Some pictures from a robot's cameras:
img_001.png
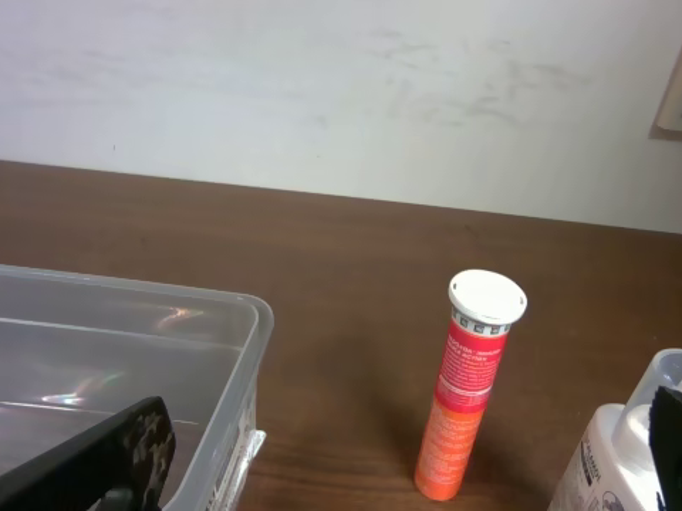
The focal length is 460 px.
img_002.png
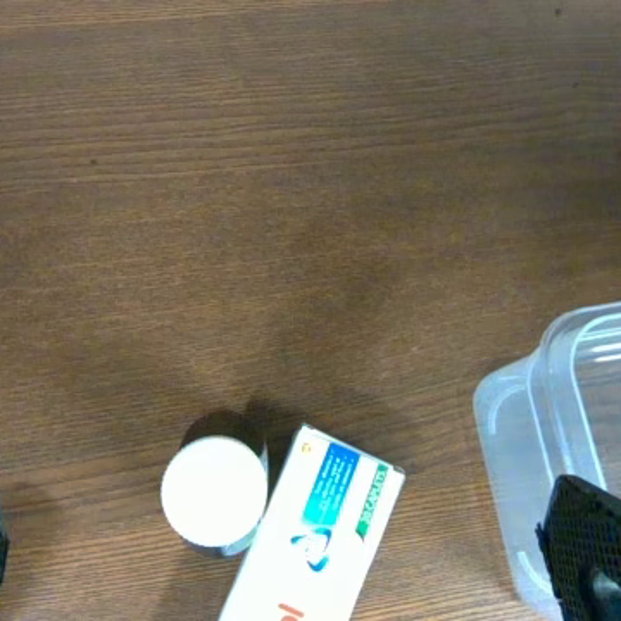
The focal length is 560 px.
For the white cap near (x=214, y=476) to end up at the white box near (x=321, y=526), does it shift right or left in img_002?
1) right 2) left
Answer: 1
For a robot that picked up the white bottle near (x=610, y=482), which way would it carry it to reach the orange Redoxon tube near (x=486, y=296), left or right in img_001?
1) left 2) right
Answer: 1
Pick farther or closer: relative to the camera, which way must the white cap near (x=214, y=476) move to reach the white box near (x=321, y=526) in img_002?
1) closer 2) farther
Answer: 2
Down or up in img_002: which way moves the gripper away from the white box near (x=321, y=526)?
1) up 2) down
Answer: 1
